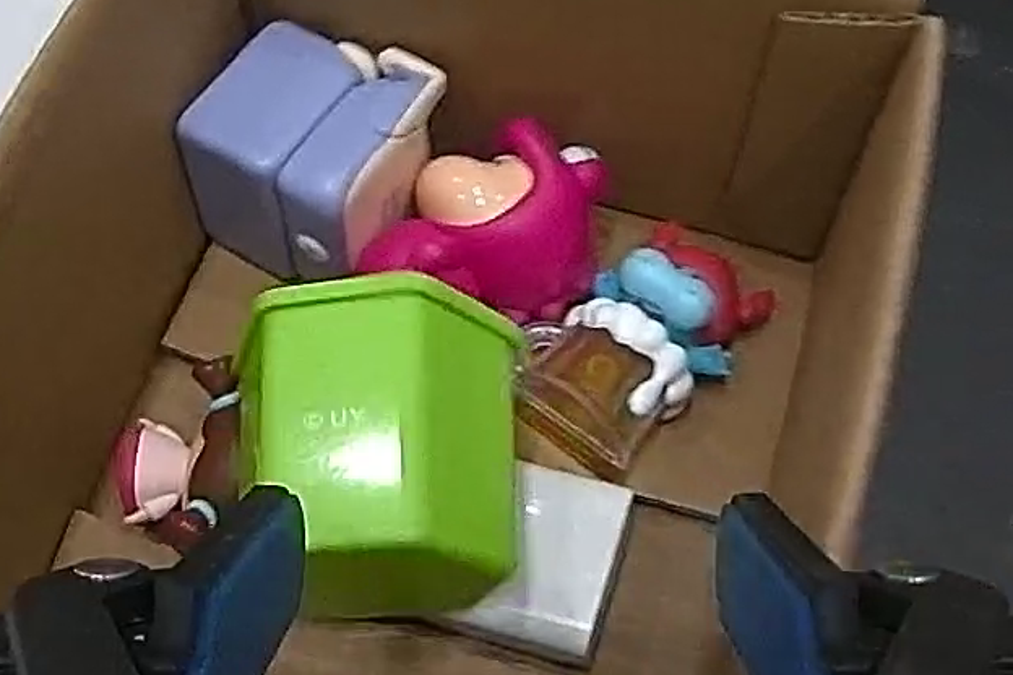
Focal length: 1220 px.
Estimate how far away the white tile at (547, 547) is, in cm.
25.1
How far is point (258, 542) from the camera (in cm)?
12.0
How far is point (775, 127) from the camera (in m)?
0.26
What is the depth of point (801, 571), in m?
0.11
